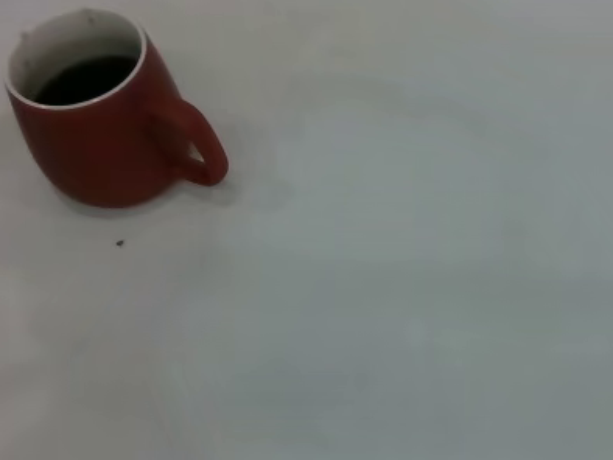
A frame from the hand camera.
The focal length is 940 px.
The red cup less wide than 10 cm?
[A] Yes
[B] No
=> A
